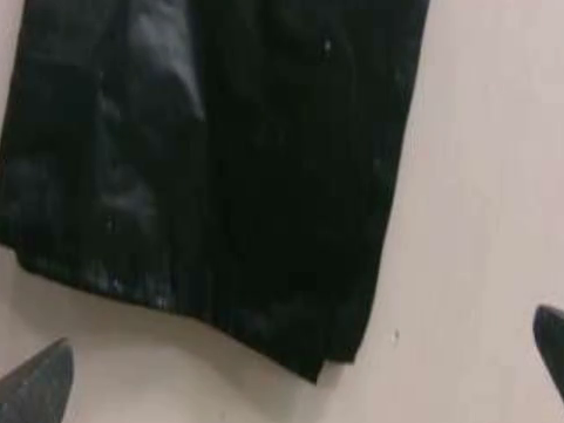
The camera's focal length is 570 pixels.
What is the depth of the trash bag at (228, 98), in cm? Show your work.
Real size ≈ 30.8 cm
Edges: (15, 62), (404, 128)
Size in pixels = √((404 - 15)² + (128 - 62)²) = 395 px
Distance from the camera = focal length · real size / size in pixels = 570 · 30.8 / 395 = 44.4 cm
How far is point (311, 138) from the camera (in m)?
0.444
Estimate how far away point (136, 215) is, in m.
0.464
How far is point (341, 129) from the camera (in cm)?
44.0
